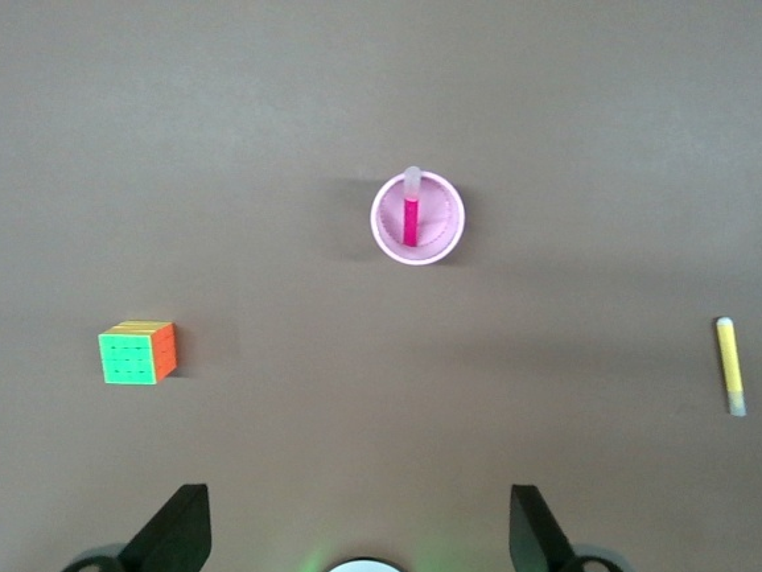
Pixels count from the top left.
Prompt: What is the lateral distance, with direction, from the gripper tips to the cup located at (445, 241) in millimeters? A rough figure will do.
Response: 64 right

Prompt: to reach the marker located at (411, 214) the gripper should move how much each direction in its frame
In millimeters, please. A rough figure will do.
Response: 28 right; 141 up; 376 forward

Prompt: How far into the scene is the cup located at (445, 241), counting from the camera in millimeters? A rough figure will do. Leave out the unit.
Response: 529

Prompt: How much up-down offset separates the cup located at (445, 241) from the TCP's approach line in the tool frame in millimeters? A rough figure will do.
Response: 114 up

